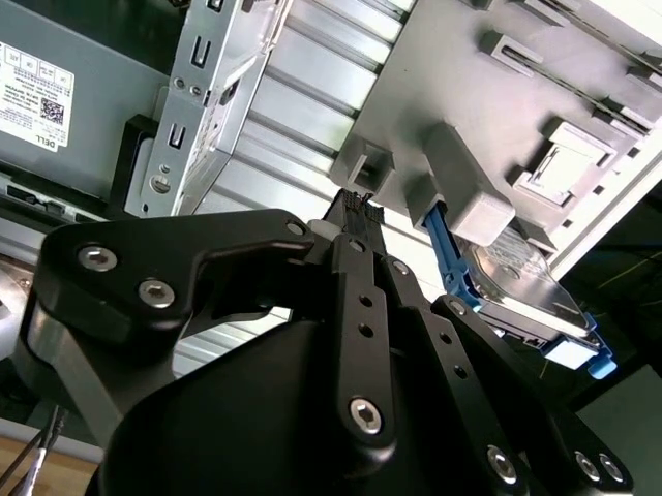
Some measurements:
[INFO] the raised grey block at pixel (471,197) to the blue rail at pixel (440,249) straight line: 8.2 centimetres.
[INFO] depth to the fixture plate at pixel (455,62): 31.2 centimetres.
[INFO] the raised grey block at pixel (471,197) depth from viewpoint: 22.4 centimetres.
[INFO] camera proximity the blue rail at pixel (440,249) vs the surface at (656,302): The blue rail at pixel (440,249).
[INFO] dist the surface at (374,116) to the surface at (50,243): 29.9 centimetres.
